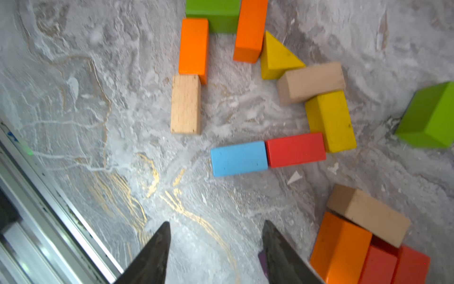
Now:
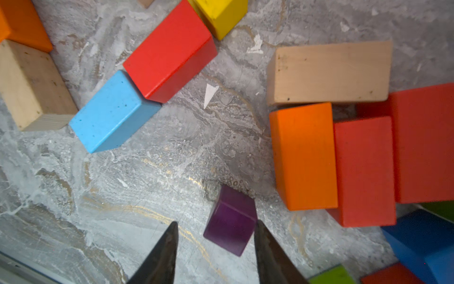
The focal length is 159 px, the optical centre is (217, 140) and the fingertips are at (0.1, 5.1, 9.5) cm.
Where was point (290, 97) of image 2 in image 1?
[353, 218]
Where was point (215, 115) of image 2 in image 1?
[291, 192]
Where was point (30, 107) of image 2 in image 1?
[190, 124]
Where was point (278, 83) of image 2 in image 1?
[350, 207]
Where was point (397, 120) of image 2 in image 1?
[400, 262]
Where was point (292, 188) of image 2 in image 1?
[333, 271]
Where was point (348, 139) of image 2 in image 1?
[373, 258]
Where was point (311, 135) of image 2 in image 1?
[356, 246]
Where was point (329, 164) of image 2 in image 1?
[358, 268]
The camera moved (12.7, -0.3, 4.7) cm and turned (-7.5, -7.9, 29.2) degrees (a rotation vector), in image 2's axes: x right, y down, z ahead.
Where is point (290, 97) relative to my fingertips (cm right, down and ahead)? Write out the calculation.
In image 1: (353, 218)
Lens distortion: small
Corrected for the turn = (353, 218) rotated by (7.5, 7.9, -29.2) degrees = (411, 115)
Parallax in x = 411 - 290 = 121 px
Pixels from centre = 411 - 217 = 194 px
Depth = (focal length · move right - pixels from centre · move ahead) / parallax = (159 · 12.7 - 194 · 4.7) / 121 = (2019.3 - 911.8) / 121 = 1107.5 / 121 = 9.2 cm
Right of the camera ≈ 4.2 cm
Down from the camera ≈ -2.3 cm
From the fingertips = (right, down, depth) - fingertips = (4.2, -2.3, 9.2) - (0.1, 5.1, 9.5) = (4.1, -7.4, -0.3) cm
Between the fingers? no
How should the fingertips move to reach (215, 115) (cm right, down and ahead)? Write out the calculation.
In image 1: (291, 192)
Lens distortion: small
Corrected for the turn = (291, 192) rotated by (7.5, 7.9, -29.2) degrees = (330, 123)
Parallax in x = 330 - 215 = 115 px
Pixels from centre = 330 - 217 = 113 px
Depth = (focal length · move right - pixels from centre · move ahead) / parallax = (159 · 12.7 - 113 · 4.7) / 115 = (2019.3 - 531.1) / 115 = 1488.2 / 115 = 12.9 cm
Right of the camera ≈ -0.2 cm
Down from the camera ≈ -1.8 cm
From the fingertips = (right, down, depth) - fingertips = (-0.2, -1.8, 12.9) - (0.1, 5.1, 9.5) = (-0.3, -6.9, 3.4) cm
Between the fingers? no
